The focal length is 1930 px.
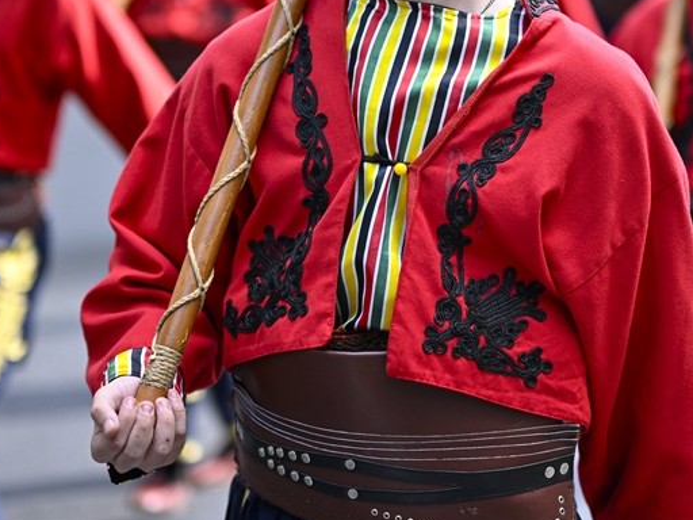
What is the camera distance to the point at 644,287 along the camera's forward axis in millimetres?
2947

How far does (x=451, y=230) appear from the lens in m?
2.83

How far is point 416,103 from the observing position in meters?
2.88

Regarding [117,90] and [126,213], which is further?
[117,90]

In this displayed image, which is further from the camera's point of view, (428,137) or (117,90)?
(117,90)

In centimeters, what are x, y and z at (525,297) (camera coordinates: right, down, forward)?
(26, 5, 285)

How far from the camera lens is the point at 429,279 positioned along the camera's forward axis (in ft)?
9.25

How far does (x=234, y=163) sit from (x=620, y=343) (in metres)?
0.64

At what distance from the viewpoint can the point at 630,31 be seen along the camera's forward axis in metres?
4.62

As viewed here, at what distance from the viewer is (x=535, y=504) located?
9.43ft

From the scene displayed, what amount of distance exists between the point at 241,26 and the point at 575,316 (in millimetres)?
728

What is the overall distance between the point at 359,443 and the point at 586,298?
0.40 meters

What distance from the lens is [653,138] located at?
2890 mm

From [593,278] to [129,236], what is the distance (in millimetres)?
724

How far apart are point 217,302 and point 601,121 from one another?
0.67m

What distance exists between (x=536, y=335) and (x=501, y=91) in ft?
1.19

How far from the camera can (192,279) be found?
2.82m

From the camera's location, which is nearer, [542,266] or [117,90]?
[542,266]

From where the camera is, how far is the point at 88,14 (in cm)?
493

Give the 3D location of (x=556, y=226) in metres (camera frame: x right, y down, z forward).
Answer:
(0.31, -0.05, 2.83)

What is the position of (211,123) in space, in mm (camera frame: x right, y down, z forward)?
(-209, -212, 3010)
